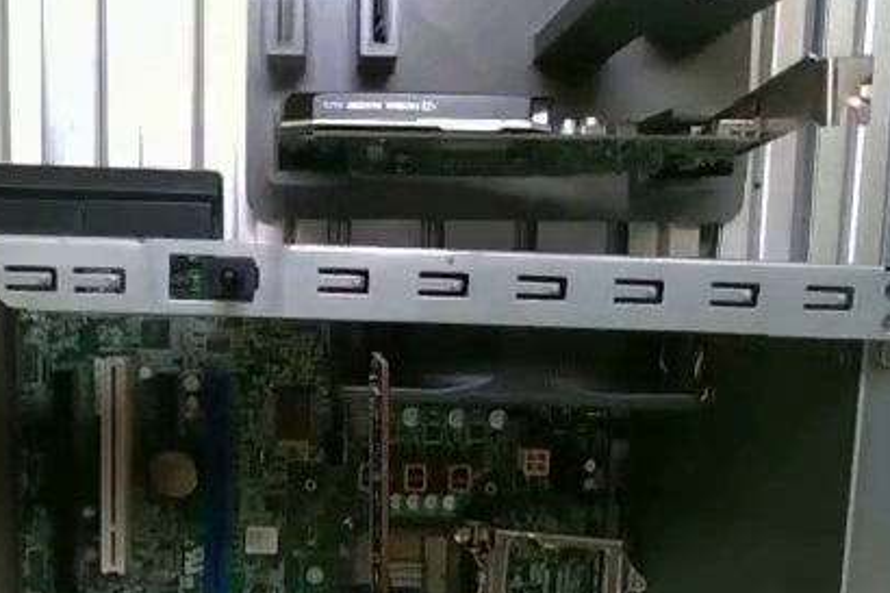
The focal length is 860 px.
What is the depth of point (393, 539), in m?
0.357
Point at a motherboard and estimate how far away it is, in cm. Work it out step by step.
Position in the image: (194, 450)
Opposite edges: (19, 522), (622, 511)
Span in pixels = √((622 − 19)² + (522 − 511)²) = 603 px
Real span ≈ 25.2 cm
Depth = focal length × real span ÷ span in pixels = 860 × 25.2 ÷ 603 = 35.9 cm
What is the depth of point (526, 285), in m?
0.191
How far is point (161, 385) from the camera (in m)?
0.349
